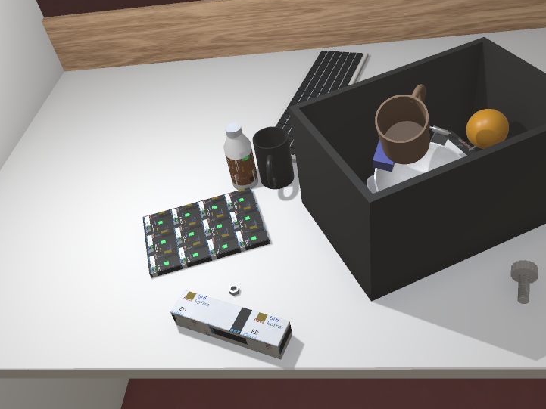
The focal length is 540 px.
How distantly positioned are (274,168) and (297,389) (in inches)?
39.61

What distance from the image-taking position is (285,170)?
1.05m

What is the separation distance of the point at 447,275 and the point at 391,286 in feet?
0.32

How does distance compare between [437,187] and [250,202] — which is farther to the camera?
[250,202]

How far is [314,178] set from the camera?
897mm

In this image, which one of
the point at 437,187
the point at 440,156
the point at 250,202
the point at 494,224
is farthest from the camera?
the point at 250,202

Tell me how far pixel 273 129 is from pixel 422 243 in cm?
38.7

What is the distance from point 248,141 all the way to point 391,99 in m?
0.32

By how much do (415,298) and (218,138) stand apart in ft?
1.93

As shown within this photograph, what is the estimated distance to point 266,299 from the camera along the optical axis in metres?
0.89

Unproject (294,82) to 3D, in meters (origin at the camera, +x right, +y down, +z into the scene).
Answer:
(0.053, -0.303, 1.344)

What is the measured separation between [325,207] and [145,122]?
23.89 inches

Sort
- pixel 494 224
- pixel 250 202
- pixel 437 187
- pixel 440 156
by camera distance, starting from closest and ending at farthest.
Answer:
pixel 437 187 → pixel 494 224 → pixel 440 156 → pixel 250 202

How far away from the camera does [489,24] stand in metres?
1.37

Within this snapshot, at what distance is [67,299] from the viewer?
0.94 metres

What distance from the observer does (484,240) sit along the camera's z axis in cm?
87.3

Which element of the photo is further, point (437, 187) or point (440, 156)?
point (440, 156)

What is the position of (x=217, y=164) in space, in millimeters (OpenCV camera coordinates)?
(-118, -86, 1155)

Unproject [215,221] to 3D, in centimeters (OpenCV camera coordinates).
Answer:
(-10.8, 3.3, 101.3)

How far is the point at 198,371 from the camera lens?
81.6cm

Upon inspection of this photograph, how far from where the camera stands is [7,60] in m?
1.30

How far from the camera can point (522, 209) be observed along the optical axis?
33.82 inches

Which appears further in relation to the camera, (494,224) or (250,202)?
(250,202)
